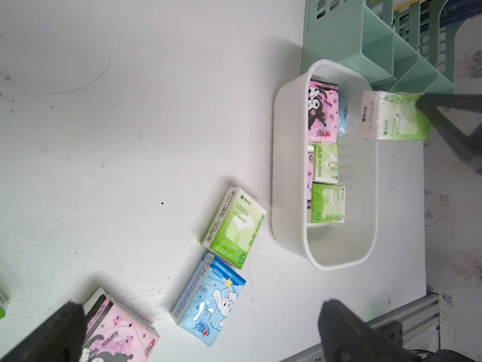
The approach depth from the fingertips to the shallow white plastic storage box seen at (335, 246) is about 230 mm.
Relative to the jaws, the side-to-side position of the shallow white plastic storage box seen at (335, 246) is 202 mm to the right.
